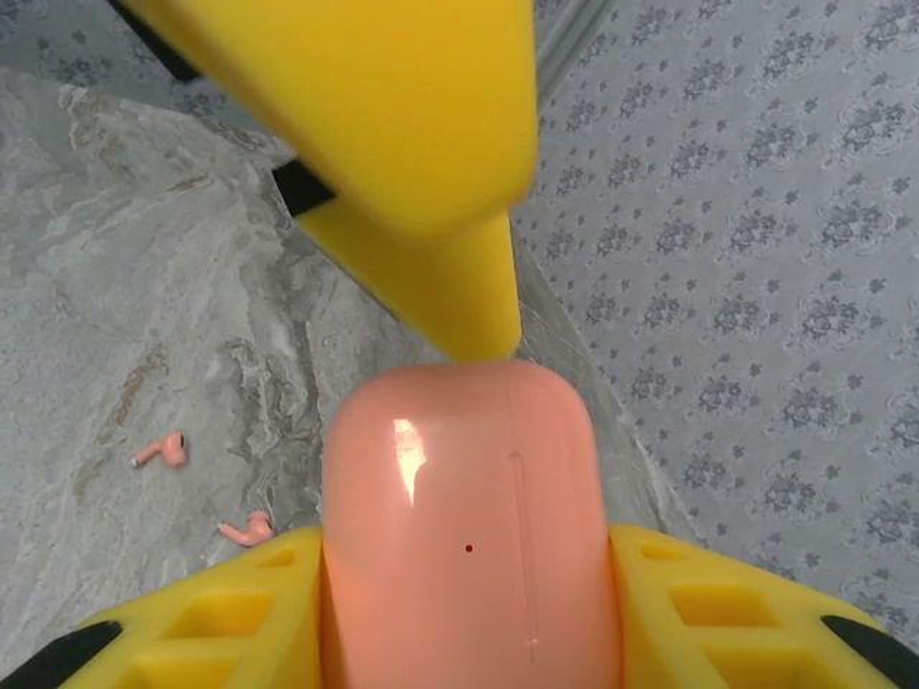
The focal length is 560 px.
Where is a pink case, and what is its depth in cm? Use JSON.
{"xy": [467, 541], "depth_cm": 7.7}
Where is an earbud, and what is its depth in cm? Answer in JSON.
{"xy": [260, 530], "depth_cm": 34.7}
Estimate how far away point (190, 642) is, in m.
0.06
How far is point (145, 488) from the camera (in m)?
0.34
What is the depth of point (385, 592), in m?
0.08
